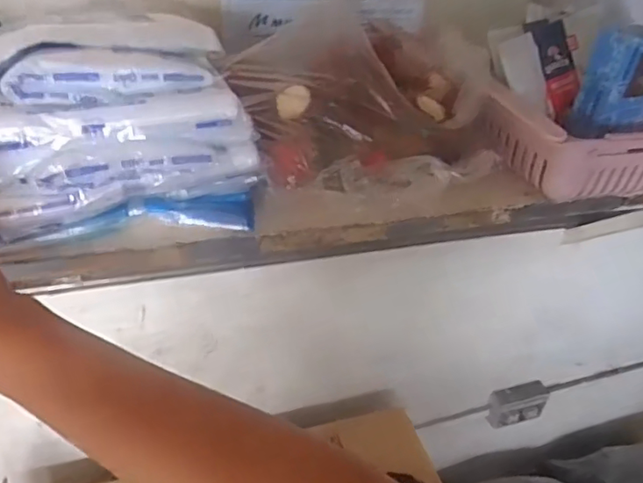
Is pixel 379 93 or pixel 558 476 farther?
pixel 558 476

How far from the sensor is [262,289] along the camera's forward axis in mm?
821

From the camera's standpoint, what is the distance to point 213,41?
0.395 meters

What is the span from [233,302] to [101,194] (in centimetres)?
49.6

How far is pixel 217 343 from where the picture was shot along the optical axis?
2.761 ft

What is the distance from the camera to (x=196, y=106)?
344 mm

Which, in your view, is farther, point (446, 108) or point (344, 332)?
point (344, 332)

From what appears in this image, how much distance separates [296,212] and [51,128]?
154 mm

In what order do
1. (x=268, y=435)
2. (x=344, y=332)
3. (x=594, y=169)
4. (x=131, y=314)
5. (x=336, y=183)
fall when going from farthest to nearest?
1. (x=344, y=332)
2. (x=131, y=314)
3. (x=594, y=169)
4. (x=336, y=183)
5. (x=268, y=435)

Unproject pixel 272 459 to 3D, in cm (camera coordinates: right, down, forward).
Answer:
(-2.4, 10.8, 27.5)

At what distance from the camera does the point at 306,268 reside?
829mm

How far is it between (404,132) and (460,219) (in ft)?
0.266

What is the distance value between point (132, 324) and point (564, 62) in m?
0.605

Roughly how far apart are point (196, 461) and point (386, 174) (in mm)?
220

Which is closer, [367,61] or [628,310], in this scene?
[367,61]

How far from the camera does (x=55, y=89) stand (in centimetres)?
32.6

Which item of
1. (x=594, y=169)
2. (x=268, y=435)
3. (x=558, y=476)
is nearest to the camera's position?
(x=268, y=435)

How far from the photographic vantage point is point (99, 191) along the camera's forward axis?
33.1 centimetres

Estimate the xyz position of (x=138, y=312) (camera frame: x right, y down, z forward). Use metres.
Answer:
(-0.247, 0.096, 0.763)

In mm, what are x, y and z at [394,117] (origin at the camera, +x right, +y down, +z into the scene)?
(54, -91, 413)

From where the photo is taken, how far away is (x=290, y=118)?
0.405 m

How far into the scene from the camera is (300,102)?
0.408 metres

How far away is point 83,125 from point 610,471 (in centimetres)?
144.5
